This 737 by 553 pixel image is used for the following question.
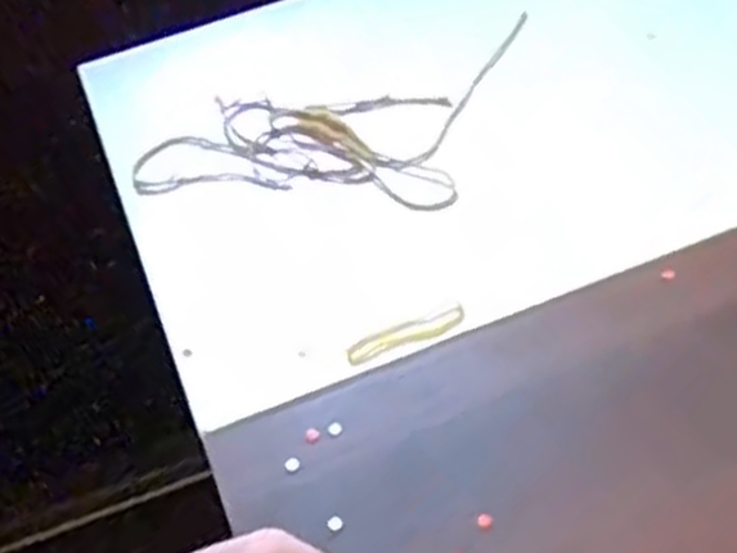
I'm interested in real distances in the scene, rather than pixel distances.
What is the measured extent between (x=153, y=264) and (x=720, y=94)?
48.9cm

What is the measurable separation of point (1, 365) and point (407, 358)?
6.52 inches

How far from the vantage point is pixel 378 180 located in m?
0.51

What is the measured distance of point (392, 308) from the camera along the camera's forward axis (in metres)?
0.45

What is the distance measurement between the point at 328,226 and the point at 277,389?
9.6 cm

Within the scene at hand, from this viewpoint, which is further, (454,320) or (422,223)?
(422,223)

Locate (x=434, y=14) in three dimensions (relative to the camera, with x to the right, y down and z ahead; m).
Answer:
(0.045, -0.178, 0.699)

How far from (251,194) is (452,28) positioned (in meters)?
0.26

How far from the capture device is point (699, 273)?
450mm

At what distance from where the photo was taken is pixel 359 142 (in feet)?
1.75

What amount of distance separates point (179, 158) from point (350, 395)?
0.19 meters

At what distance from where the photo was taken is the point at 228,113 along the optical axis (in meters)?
0.56

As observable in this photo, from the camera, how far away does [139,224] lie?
0.53 meters

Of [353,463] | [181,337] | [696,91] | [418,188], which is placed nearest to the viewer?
[353,463]

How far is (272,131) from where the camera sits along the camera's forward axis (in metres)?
0.56

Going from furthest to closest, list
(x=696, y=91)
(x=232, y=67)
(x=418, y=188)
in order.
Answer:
(x=696, y=91) > (x=232, y=67) > (x=418, y=188)

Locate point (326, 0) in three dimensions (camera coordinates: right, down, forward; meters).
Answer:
(-0.027, -0.176, 0.657)

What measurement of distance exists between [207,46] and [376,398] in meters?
0.31

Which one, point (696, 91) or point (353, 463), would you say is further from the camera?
point (696, 91)

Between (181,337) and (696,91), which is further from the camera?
(696,91)

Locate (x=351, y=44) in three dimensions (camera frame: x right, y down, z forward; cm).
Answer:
(-1.1, -15.4, 68.5)

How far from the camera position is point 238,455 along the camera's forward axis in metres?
0.41

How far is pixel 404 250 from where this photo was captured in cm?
47.6
